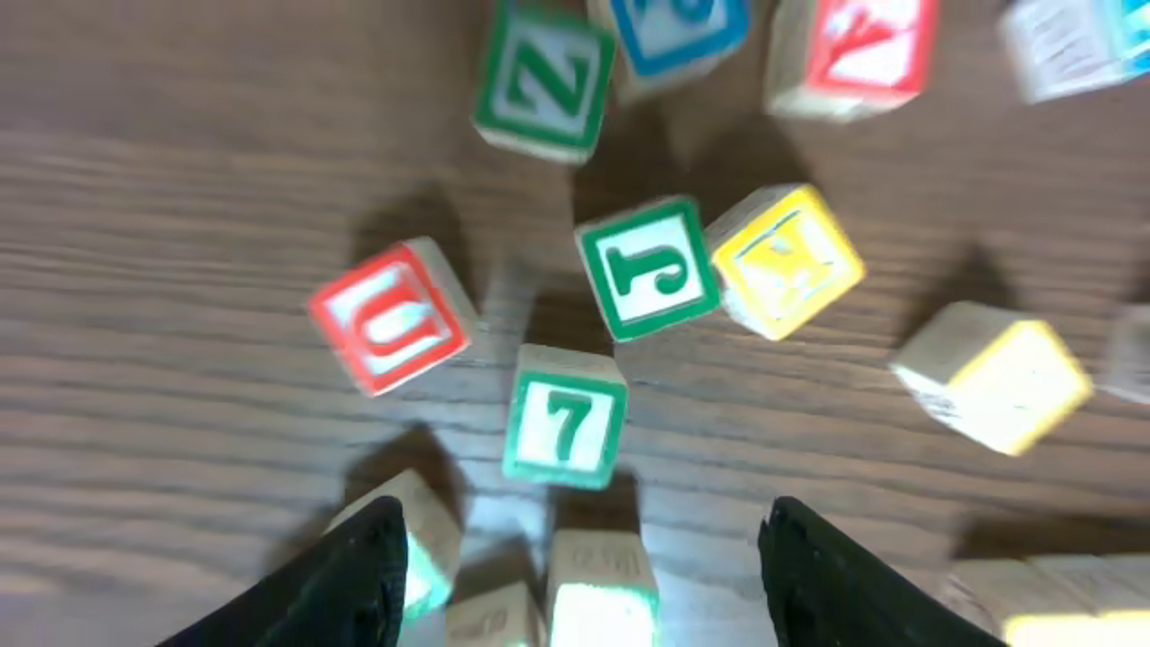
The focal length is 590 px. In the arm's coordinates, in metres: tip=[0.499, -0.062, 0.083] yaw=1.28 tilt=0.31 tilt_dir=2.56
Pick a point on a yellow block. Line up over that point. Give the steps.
Yellow block: at (787, 265)
Where the gripper would land: (554, 414)
Gap right in the image ~ 0.060 m
Gap up in the image ~ 0.040 m
Image right, in the arm's axes = (cos(yaw), sin(yaw)) = (cos(1.28), sin(1.28)) = (0.287, 0.958)
Image up, in the arm's axes = (-sin(yaw), cos(yaw)) = (-0.958, 0.287)
Move = gap right * image right + gap up * image up = 0.060 * (0.287, 0.958) + 0.040 * (-0.958, 0.287) = (-0.021, 0.069) m
Target = tip + move = (0.499, -0.062) + (-0.021, 0.069) = (0.478, 0.007) m
Distance to move = sqrt((-0.021)**2 + 0.069**2) = 0.072 m
Lined up before moving (within 0.02 m)? 0.072 >= 0.02, so no
